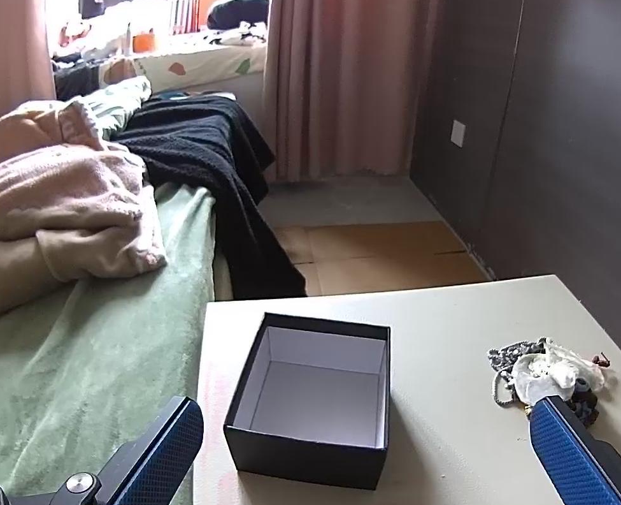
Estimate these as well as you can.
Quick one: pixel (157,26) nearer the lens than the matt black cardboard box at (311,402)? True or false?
False.
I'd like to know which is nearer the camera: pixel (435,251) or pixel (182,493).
Of pixel (435,251) and pixel (182,493), the camera is closer to pixel (182,493).
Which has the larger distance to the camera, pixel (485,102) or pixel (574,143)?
Measured from the camera, the farther of pixel (485,102) and pixel (574,143) is pixel (485,102).
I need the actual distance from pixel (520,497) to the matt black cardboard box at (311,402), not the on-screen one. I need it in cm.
Measured in 3D, the distance from pixel (520,497) to the matt black cardboard box at (311,402) is 18.3 cm.
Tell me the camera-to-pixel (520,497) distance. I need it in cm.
Along the camera's viewing axis, pixel (520,497) is 21.5 cm out.
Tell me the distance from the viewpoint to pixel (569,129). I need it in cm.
The camera is separated from pixel (569,129) by 77.1 cm.
